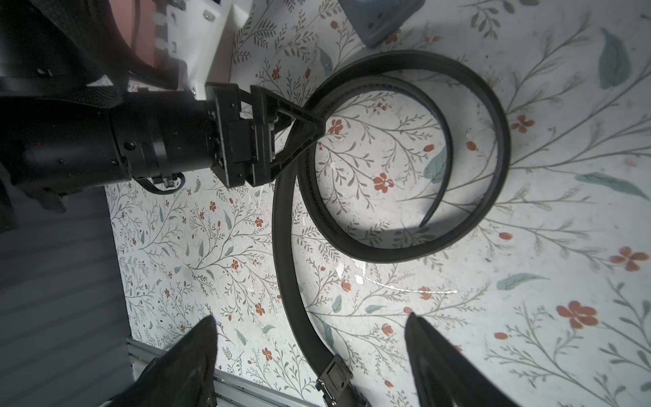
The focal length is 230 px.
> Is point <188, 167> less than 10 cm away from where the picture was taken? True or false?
False
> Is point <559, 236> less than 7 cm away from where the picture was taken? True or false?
False
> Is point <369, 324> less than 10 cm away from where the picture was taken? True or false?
False
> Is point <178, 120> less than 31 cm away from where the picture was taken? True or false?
True
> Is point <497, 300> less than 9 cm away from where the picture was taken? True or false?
False
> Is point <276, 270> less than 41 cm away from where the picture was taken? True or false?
True
